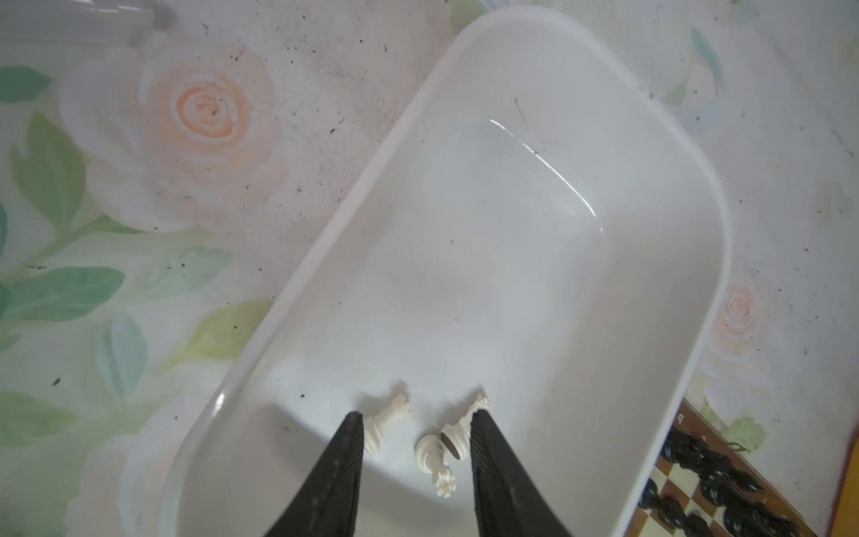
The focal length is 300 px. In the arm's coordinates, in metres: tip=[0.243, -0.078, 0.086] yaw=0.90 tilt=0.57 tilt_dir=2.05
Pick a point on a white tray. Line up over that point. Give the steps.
White tray: at (517, 262)
Spot straight below the gripper: (381, 365)
Offset right in the picture ≈ 0.083 m
Offset up in the picture ≈ 0.053 m
Picture right, in the arm's axes = (cos(yaw), sin(yaw)) = (cos(0.90), sin(0.90)) = (0.622, 0.783)
Picture up, in the arm's axes = (-sin(yaw), cos(yaw)) = (-0.783, 0.622)
Move = offset right × picture right + offset up × picture up = 0.083 × (0.622, 0.783) + 0.053 × (-0.783, 0.622) = (0.010, 0.098) m
Goal = tip + move = (0.243, -0.078) + (0.010, 0.098) = (0.253, 0.020) m
Length of the move = √(0.010² + 0.098²) = 0.099 m
Lined up to begin with (within 0.02 m)? 0.099 ≥ 0.02, so no
